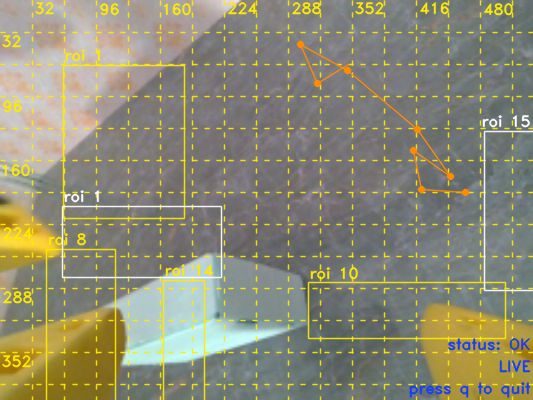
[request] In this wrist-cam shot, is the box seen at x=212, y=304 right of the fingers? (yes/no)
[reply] No.
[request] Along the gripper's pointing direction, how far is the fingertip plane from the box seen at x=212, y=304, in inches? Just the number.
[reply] 3.0
